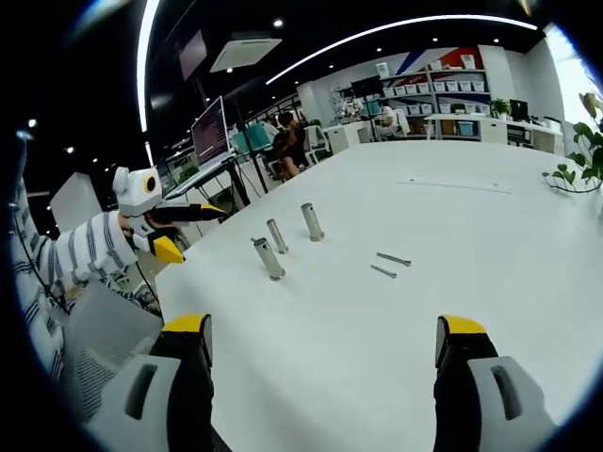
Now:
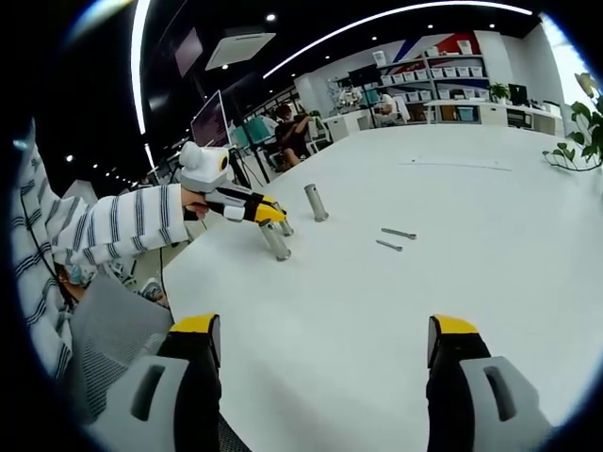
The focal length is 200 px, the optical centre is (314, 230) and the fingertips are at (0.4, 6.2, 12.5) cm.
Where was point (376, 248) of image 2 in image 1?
[370, 273]
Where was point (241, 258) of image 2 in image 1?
[236, 273]
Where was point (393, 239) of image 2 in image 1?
[387, 265]
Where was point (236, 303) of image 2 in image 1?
[231, 316]
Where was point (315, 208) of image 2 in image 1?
[311, 227]
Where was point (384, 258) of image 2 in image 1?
[379, 283]
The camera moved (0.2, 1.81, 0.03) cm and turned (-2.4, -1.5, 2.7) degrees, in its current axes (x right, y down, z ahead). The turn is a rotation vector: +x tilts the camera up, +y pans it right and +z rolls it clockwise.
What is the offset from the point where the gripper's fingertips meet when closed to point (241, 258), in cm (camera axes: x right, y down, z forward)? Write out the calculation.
Same point in image 1: (236, 273)
Lens distortion: small
With the camera's turn undone = (236, 273) rotated by (2.4, 1.5, -2.7) degrees = (244, 267)
Parallax in y = 267 - 258 = 9 px, too small to triangulate
Depth by eye ≈ 34.5 cm
Right of the camera ≈ -13.2 cm
Down from the camera ≈ 5.1 cm
Offset = (right, down, depth) - fingertips = (-13.2, 5.1, 34.5) - (0.4, 6.2, 12.5) = (-13.6, -1.1, 22.0) cm
Between the fingers? no
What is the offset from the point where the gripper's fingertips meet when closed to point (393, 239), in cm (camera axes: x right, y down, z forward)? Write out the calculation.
Same point in image 1: (387, 265)
Lens distortion: too large to triangulate
Depth by eye ≈ 24.8 cm
Right of the camera ≈ 10.4 cm
Down from the camera ≈ 1.2 cm
Offset = (right, down, depth) - fingertips = (10.4, 1.2, 24.8) - (0.4, 6.2, 12.5) = (10.0, -5.0, 12.3) cm
Between the fingers? no
